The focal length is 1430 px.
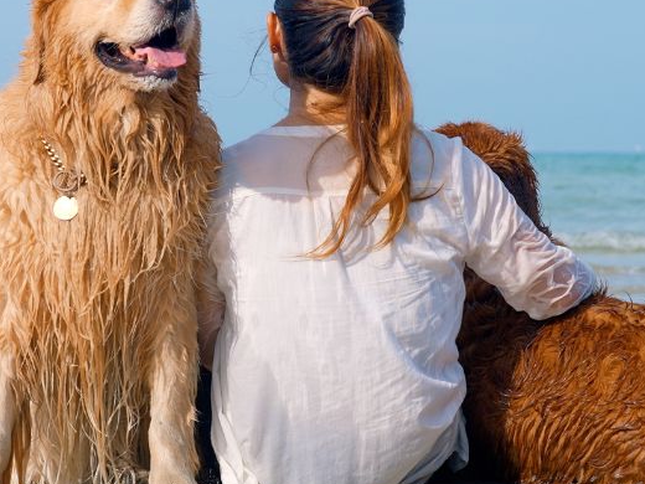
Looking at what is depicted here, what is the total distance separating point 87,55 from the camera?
404 centimetres

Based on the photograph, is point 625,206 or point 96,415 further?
point 625,206

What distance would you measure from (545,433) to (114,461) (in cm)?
130

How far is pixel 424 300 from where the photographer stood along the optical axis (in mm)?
4160

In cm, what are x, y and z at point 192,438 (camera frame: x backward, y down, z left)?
(-424, 58, 38)

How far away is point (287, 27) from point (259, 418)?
1.15 meters

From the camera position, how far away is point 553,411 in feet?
14.0

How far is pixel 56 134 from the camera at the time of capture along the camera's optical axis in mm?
4103

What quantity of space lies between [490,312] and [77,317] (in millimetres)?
1365

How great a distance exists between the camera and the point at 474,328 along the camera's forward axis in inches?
183

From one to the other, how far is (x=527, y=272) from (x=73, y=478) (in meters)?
1.50

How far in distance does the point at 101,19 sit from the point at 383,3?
83 cm

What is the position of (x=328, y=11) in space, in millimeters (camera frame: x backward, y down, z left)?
(-4131, -668, -16)

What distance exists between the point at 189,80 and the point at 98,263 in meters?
0.60

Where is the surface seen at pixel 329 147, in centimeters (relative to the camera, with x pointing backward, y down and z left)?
(-417, -28, -2)

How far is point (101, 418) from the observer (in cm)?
424

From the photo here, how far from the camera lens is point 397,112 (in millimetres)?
4048

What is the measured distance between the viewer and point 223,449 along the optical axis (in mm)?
4248

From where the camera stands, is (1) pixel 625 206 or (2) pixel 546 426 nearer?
(2) pixel 546 426

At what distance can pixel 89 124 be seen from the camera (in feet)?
13.4
